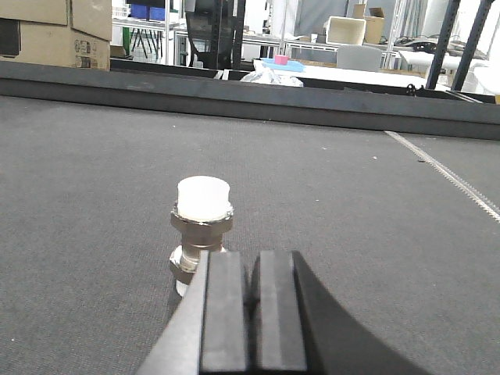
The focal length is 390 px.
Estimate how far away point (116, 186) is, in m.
0.48
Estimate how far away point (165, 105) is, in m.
0.93
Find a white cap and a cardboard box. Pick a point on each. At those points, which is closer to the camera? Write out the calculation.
White cap: pixel (204, 194), depth: about 31.0 cm
Cardboard box: pixel (61, 33), depth: about 91.5 cm
Depths: 31.0 < 91.5
Closer to the camera: white cap
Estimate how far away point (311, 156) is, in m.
0.67
